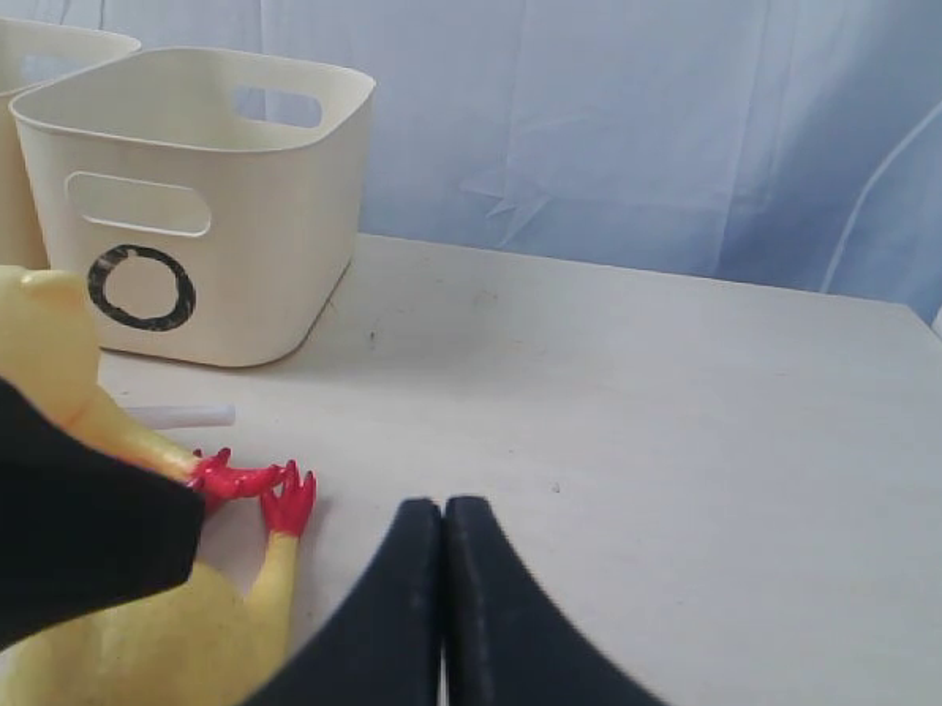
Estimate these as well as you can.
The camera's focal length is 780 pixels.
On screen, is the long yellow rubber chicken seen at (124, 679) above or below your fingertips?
Below.
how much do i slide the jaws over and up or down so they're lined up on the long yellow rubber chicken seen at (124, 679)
9.0 cm left, 9.6 cm down.
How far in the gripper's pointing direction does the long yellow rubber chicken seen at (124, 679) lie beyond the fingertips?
~7.7 cm.
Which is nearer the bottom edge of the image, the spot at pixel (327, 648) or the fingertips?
The spot at pixel (327, 648).
